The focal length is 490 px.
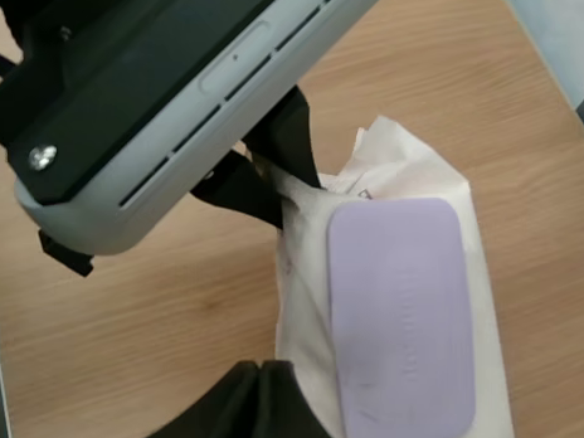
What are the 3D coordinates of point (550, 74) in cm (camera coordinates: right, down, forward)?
(22.1, -12.3, 41.0)

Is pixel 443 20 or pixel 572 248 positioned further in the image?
pixel 443 20

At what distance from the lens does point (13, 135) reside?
0.397ft

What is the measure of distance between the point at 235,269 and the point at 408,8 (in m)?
0.278

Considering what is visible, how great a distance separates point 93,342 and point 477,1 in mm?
417

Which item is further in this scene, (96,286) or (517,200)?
(517,200)

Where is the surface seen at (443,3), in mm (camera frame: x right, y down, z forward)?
(134, -190, 432)

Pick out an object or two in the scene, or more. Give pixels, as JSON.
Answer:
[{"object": "pack", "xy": [392, 317]}]

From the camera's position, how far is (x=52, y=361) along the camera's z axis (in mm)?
298

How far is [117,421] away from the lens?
0.923ft

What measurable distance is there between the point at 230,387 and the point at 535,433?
276mm

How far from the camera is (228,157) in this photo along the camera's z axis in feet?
0.603

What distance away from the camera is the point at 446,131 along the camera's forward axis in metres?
0.378

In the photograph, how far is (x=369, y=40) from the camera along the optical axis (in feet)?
1.345

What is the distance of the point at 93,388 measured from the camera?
291 mm

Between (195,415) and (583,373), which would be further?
(583,373)

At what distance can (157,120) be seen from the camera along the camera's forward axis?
11.8 cm

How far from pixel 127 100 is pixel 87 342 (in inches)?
9.03
